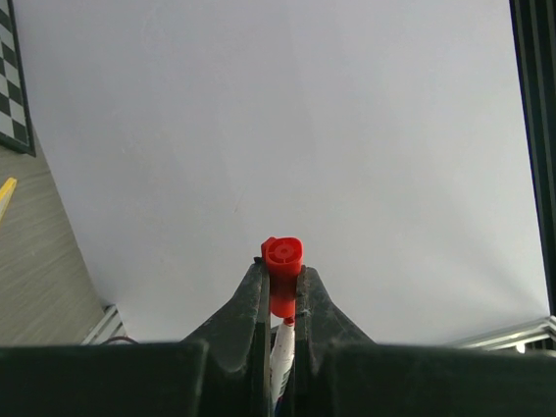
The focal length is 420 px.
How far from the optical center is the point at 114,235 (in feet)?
2.818

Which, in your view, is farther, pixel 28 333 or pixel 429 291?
pixel 429 291

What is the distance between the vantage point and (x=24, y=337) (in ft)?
2.014

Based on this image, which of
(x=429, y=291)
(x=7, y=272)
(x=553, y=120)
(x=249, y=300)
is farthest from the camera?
(x=553, y=120)

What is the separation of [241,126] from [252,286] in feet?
2.411

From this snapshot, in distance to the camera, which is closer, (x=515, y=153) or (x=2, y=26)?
(x=2, y=26)

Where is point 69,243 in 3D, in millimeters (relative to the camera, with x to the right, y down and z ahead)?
(-394, 67, 803)

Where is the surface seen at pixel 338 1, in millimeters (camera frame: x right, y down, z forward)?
(112, -379, 782)

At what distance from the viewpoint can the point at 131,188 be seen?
0.842 metres

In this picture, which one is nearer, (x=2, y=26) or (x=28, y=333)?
(x=28, y=333)

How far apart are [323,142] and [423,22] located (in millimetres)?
289

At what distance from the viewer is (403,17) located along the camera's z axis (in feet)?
2.586

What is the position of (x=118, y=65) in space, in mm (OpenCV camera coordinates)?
(-298, -267, 801)

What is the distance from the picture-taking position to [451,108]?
0.820 m

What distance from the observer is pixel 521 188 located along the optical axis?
0.855 meters

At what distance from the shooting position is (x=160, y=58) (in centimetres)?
80.0

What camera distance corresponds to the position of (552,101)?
2.332m

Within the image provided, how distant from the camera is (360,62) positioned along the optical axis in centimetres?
80.2

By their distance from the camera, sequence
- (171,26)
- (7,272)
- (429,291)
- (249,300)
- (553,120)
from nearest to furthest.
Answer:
(249,300) < (7,272) < (171,26) < (429,291) < (553,120)

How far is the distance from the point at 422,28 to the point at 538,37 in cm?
200.8

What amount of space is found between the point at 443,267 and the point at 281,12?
0.602 m

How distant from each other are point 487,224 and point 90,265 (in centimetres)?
82.4

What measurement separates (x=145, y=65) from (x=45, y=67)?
185 millimetres
